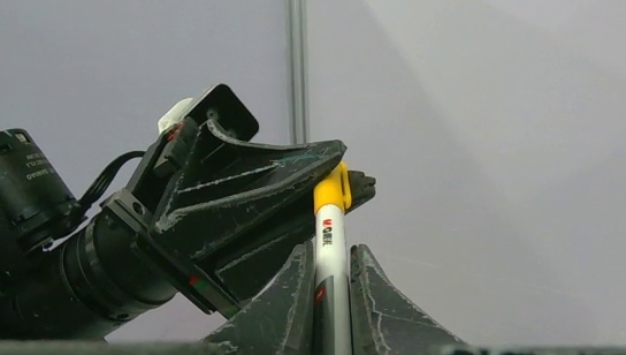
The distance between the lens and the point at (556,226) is 0.709 m.
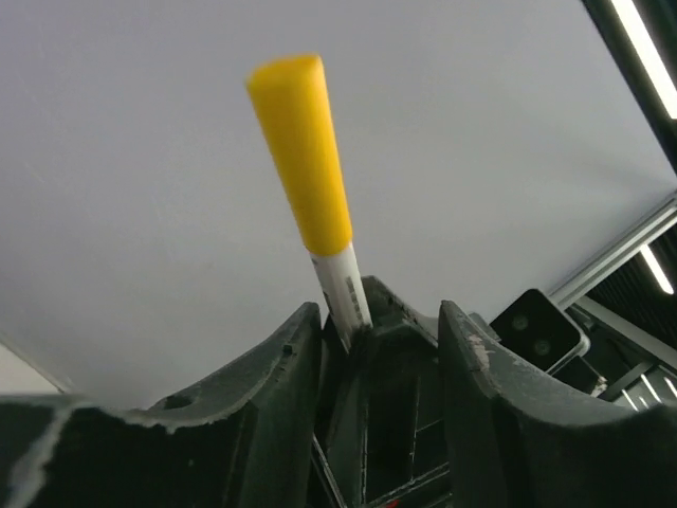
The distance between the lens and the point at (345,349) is 0.138 m.
